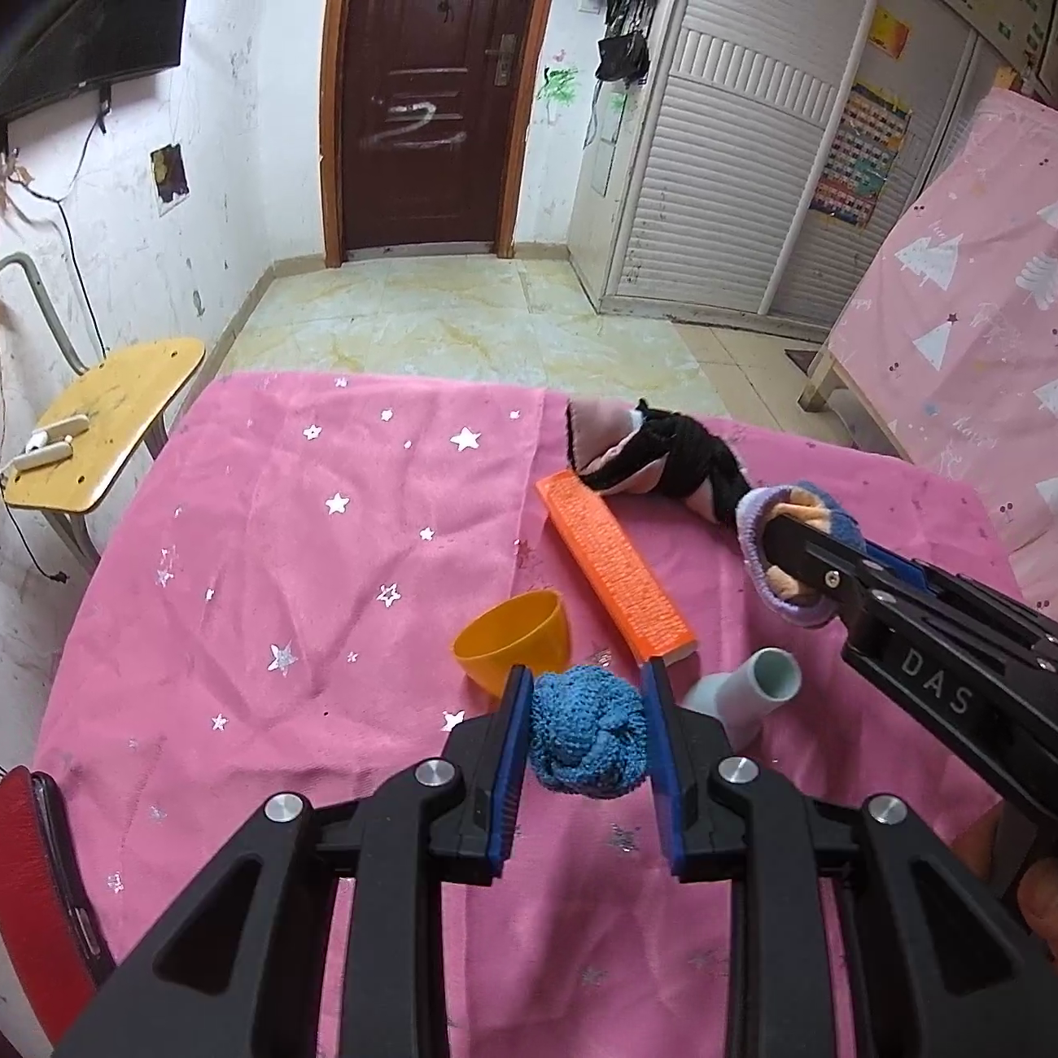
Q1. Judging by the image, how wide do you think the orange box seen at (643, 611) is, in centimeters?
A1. 2.3cm.

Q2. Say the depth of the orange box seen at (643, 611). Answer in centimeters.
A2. 18.2cm.

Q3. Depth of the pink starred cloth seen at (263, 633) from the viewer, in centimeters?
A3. 16.9cm.

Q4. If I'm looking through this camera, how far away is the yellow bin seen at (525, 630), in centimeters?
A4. 16.5cm.

